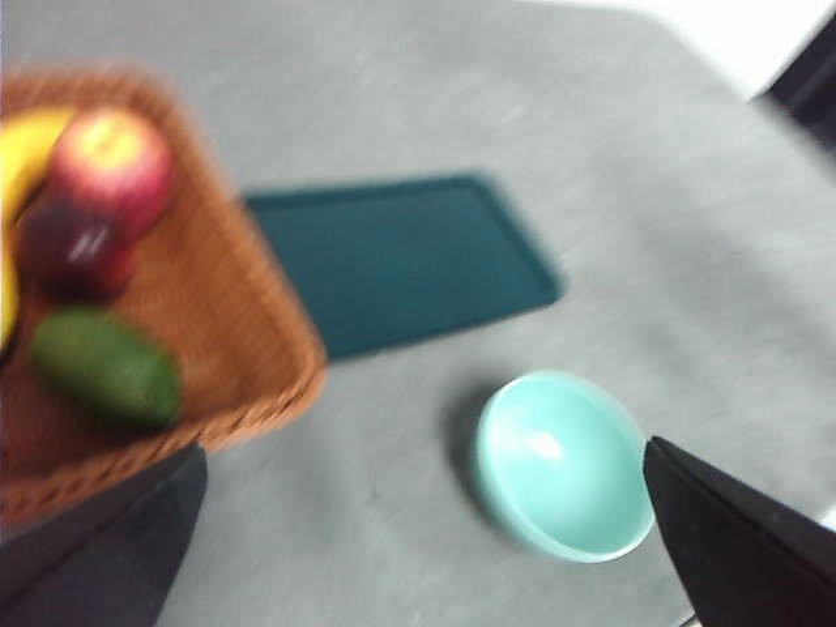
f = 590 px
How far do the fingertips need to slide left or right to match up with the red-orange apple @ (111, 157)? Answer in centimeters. Probably 19.0 cm left.
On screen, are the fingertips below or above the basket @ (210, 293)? The fingertips appear below the basket @ (210, 293) in the camera image.
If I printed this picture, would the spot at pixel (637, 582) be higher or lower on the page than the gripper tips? In the picture, the spot at pixel (637, 582) appears lower than the gripper tips.
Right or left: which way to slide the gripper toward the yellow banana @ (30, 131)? My answer: left.
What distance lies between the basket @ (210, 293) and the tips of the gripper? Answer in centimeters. My estimate: 30.2 cm.
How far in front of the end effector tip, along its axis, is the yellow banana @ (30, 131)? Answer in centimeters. 28.9 cm along the approach axis.
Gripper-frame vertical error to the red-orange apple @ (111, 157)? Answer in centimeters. Looks like 3.4 cm up.
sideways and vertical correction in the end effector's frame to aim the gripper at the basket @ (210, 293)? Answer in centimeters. Move the gripper 14.2 cm left and 5.2 cm down.
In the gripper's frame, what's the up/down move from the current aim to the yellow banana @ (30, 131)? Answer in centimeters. Shift 4.8 cm up to line up.
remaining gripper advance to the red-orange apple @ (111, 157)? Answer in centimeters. The red-orange apple @ (111, 157): 26.2 cm.
